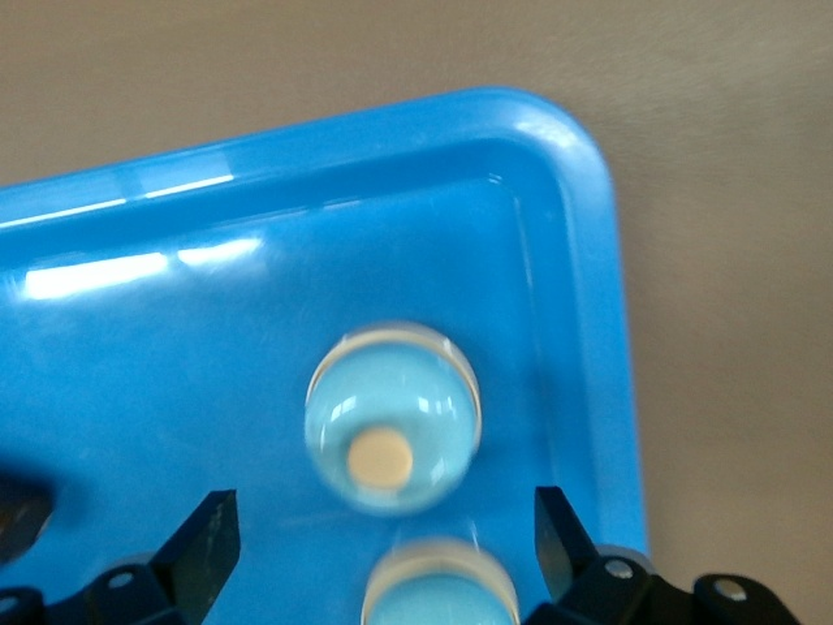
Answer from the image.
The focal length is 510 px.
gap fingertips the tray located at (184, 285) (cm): 11
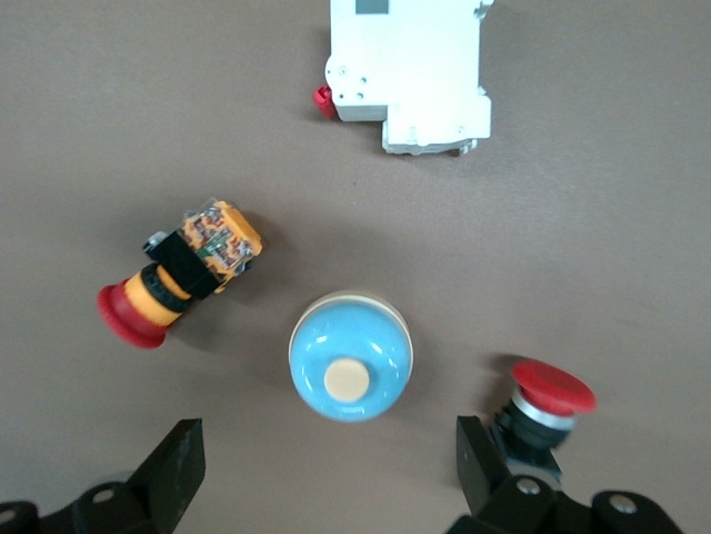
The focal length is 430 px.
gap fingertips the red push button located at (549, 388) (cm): 10
